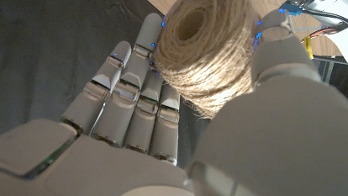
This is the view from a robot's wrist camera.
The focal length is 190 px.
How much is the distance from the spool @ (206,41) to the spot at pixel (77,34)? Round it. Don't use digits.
eighteen inches
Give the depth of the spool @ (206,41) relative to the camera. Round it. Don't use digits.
four inches
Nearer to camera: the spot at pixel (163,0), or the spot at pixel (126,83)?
the spot at pixel (126,83)
